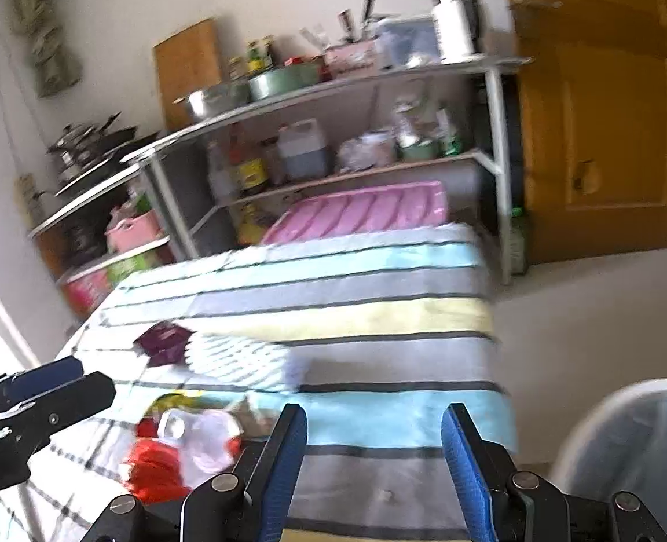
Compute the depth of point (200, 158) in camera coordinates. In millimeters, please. 1280 millimeters.
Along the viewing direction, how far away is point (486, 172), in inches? 46.3 inches.
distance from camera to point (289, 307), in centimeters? 35.5 centimeters.
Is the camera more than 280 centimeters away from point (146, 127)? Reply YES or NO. NO.
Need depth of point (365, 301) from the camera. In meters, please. 0.326 meters.
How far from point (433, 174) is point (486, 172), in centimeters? 19.8 centimeters.
